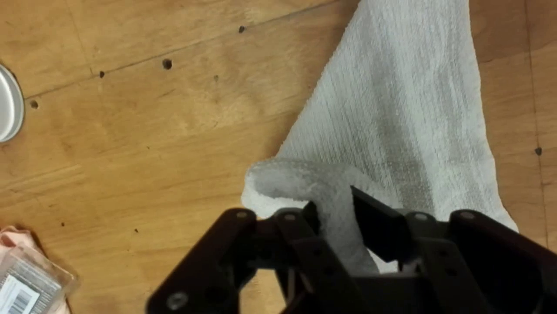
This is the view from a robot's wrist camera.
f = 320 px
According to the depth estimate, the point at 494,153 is 25.8 centimetres from the camera.
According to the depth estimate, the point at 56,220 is 35.9 centimetres from the camera.
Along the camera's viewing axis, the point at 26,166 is 34.9 centimetres out.
